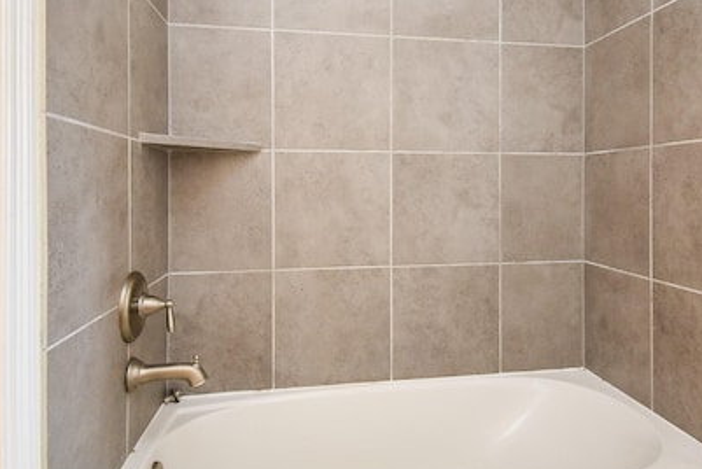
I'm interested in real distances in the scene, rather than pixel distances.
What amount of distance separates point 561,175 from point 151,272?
133 centimetres

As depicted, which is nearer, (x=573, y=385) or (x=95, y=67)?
(x=95, y=67)

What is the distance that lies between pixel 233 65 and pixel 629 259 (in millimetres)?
1346

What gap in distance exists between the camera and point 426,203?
1.55 meters

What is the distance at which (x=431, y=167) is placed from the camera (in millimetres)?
1541

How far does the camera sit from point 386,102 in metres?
1.50

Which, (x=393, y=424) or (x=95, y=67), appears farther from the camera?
(x=393, y=424)

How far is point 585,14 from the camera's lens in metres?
1.52

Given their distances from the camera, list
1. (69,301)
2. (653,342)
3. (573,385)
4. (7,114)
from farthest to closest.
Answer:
(573,385)
(653,342)
(69,301)
(7,114)

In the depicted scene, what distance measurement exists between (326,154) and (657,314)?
1.07 meters

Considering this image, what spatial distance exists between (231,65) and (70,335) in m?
0.91

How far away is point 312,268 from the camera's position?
1543 mm

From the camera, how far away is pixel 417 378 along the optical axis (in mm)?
1616

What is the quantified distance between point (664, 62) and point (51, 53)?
138cm

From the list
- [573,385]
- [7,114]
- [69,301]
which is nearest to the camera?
[7,114]

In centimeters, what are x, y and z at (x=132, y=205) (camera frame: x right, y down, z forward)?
(-52, -8, 117)

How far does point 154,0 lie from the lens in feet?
4.25

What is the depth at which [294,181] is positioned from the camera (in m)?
1.51

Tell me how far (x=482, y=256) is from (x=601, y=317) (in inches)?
17.1

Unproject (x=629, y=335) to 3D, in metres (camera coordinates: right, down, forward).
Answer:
(0.84, 0.30, 1.39)

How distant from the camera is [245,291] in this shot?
5.04 ft

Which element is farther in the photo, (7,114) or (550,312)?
(550,312)

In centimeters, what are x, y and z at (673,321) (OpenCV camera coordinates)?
(85, 22, 120)
